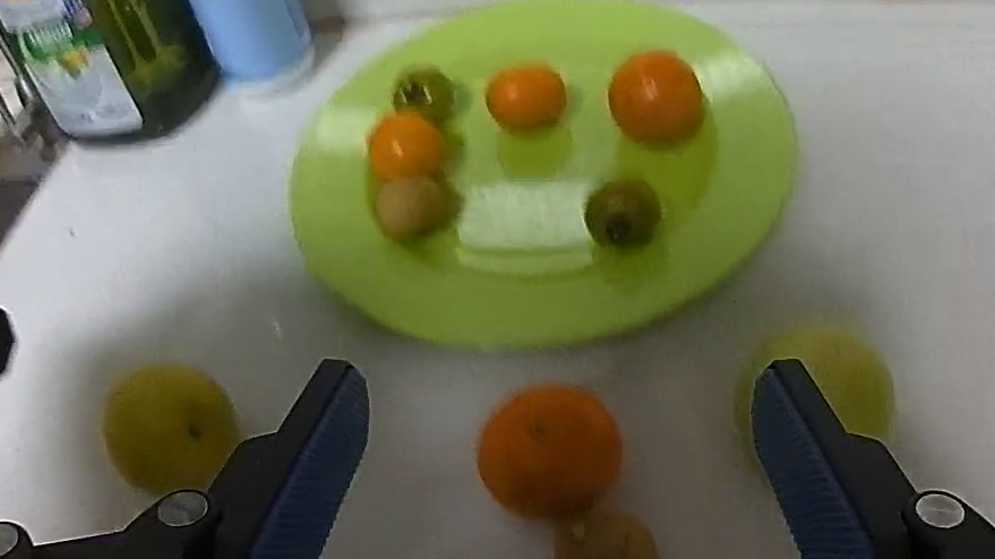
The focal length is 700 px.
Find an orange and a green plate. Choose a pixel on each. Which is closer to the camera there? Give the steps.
Orange: pixel (547, 456), depth ≈ 18.0 cm
Green plate: pixel (515, 272), depth ≈ 26.2 cm
Comparison: 18.0 < 26.2
Closer to the camera: orange
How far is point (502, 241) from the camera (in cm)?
27.7
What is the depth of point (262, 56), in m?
0.36
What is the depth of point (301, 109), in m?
0.37
